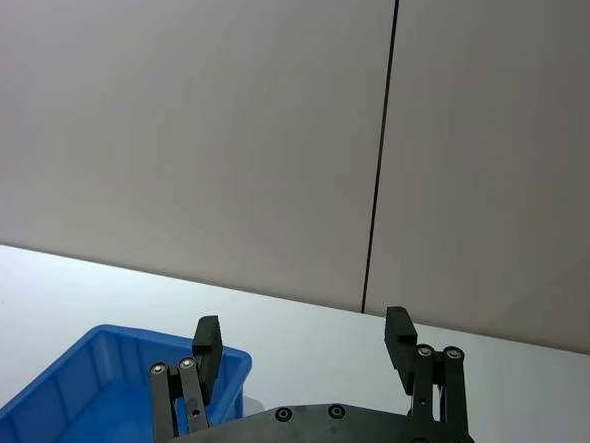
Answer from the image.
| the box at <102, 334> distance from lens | 16.2 inches. |
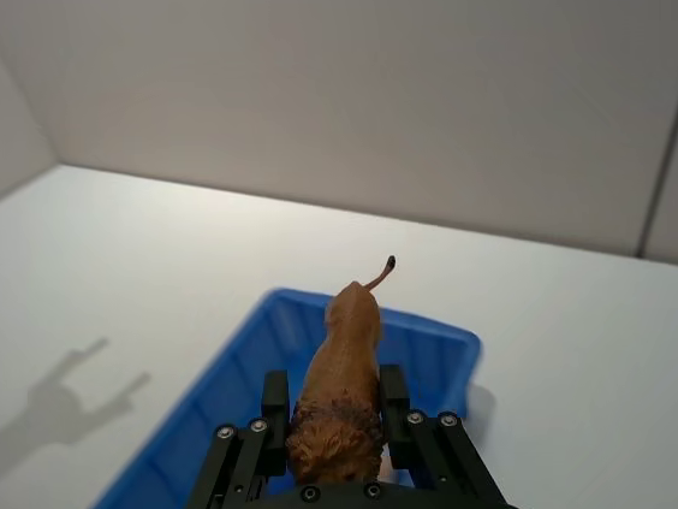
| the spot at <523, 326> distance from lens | 16.2 inches. |
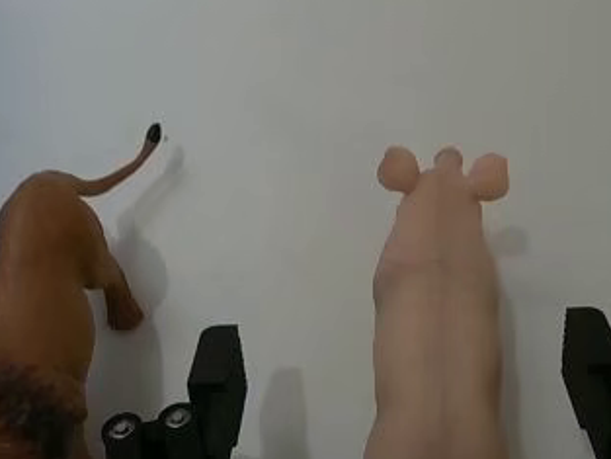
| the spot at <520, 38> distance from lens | 9.6 inches. |
